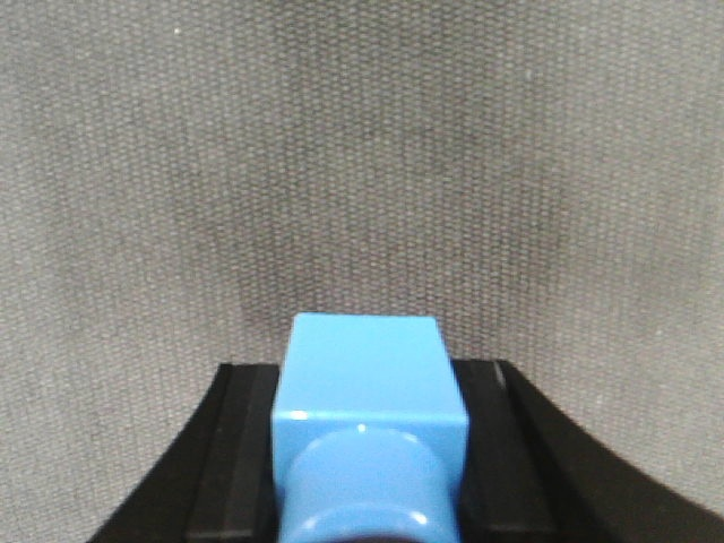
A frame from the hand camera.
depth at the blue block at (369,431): 0.080 m.
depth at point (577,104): 0.139 m.
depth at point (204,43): 0.140 m.
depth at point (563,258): 0.149 m.
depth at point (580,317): 0.152 m.
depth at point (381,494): 0.070 m.
